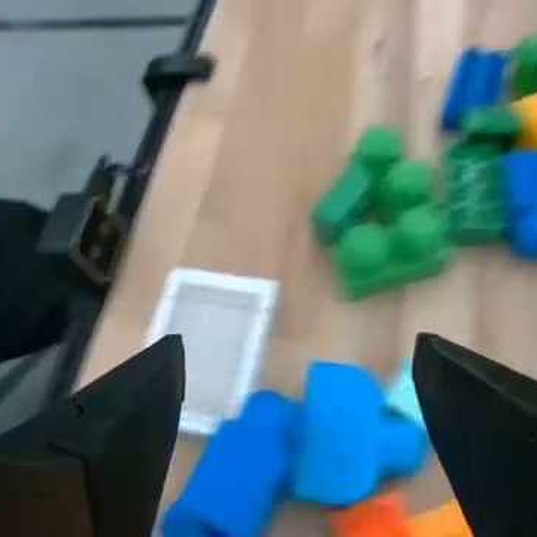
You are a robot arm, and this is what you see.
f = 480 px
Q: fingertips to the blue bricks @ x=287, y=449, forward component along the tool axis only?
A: Around 6.6 cm
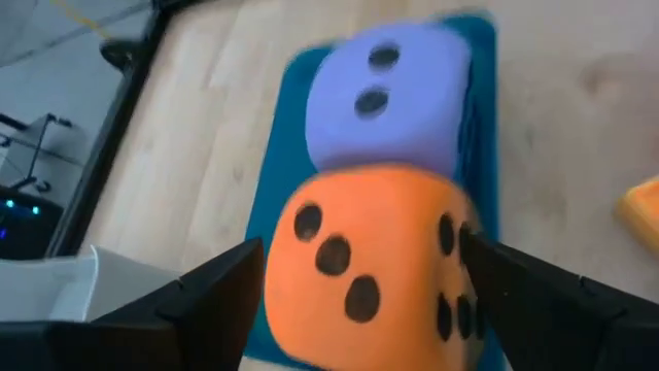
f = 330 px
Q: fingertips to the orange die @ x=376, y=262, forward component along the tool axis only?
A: Around 0.9 cm
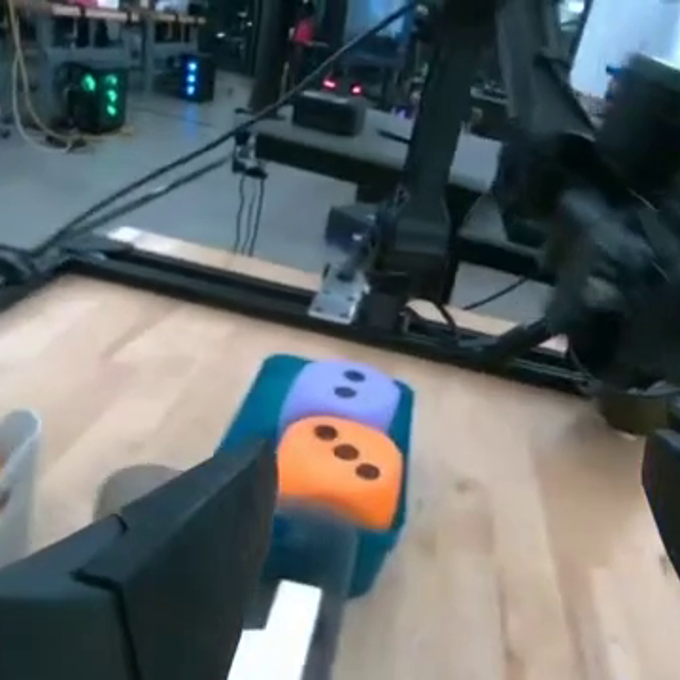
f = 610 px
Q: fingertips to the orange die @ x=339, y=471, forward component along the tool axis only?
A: Around 22.7 cm
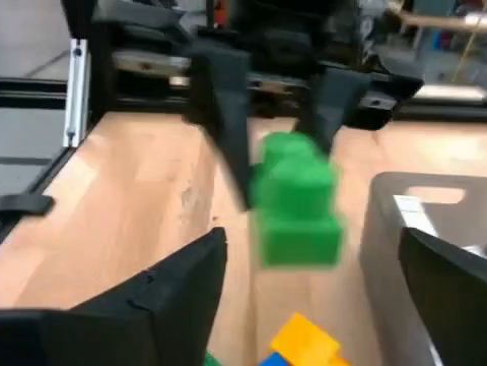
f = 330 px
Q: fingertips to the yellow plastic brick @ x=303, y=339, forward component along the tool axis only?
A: Around 7.0 cm
